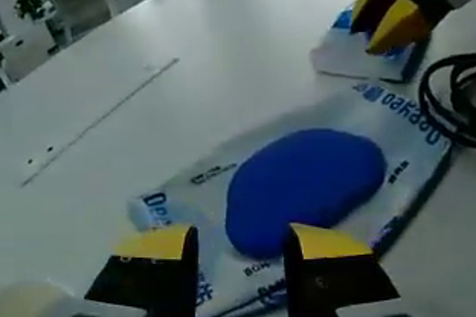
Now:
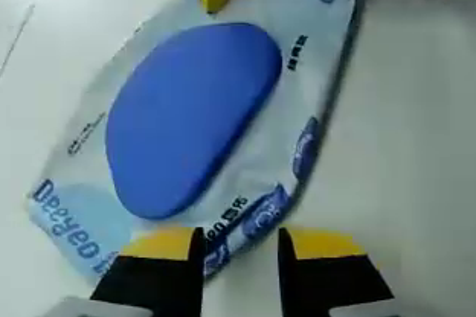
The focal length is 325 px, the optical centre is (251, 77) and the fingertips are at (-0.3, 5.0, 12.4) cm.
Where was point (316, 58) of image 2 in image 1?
[411, 178]
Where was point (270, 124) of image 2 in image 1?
[364, 213]
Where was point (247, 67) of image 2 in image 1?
[359, 170]
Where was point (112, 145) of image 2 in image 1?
[234, 188]
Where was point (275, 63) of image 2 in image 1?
[380, 175]
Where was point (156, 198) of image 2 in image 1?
[258, 238]
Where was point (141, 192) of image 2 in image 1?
[246, 229]
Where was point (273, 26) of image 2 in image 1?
[387, 149]
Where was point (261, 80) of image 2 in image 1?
[366, 182]
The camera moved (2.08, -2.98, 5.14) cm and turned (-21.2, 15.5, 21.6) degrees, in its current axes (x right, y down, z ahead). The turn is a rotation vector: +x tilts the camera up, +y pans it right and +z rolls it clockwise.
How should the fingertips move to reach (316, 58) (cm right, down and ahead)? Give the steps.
In image 1: (411, 178)
Lens distortion: too large to triangulate
Estimated depth ~ 15.3 cm
Right of the camera = (x - centre x) * depth / focal length = (316 - 251) * 15.3 / 325 = 3.1 cm
Down from the camera = (y - centre y) * depth / focal length = (58 - 77) * 15.3 / 325 = -0.9 cm
Offset = (right, down, depth) - fingertips = (3.1, -0.9, 15.3) - (-0.3, 5.0, 12.4) = (3.4, -5.9, 2.9) cm
Between the fingers? no
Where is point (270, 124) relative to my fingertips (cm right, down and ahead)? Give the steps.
In image 1: (364, 213)
Lens distortion: too large to triangulate
Estimated depth ~ 14.7 cm
Right of the camera = (x - centre x) * depth / focal length = (270 - 251) * 14.7 / 325 = 0.9 cm
Down from the camera = (y - centre y) * depth / focal length = (124 - 77) * 14.7 / 325 = 2.1 cm
Offset = (right, down, depth) - fingertips = (0.9, 2.1, 14.7) - (-0.3, 5.0, 12.4) = (1.2, -2.9, 2.3) cm
Between the fingers? no
